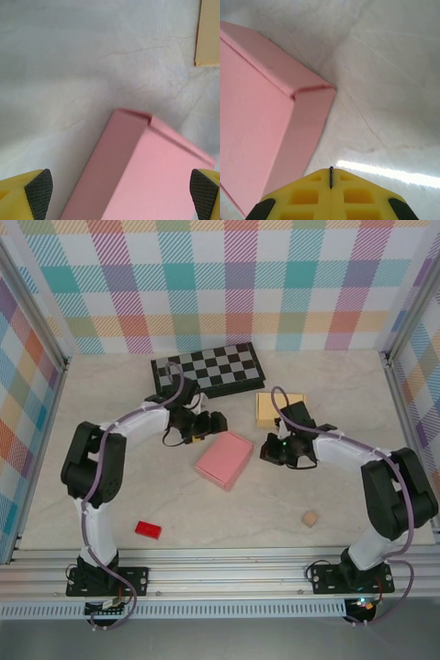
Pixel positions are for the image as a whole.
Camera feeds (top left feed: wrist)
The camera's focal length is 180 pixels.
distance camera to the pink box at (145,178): 11.5 cm
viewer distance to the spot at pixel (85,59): 12.5 cm
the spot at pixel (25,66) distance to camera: 10.7 cm
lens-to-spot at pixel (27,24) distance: 10.4 cm
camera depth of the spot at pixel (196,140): 21.2 cm
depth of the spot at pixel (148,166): 11.4 cm
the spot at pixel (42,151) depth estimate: 12.2 cm
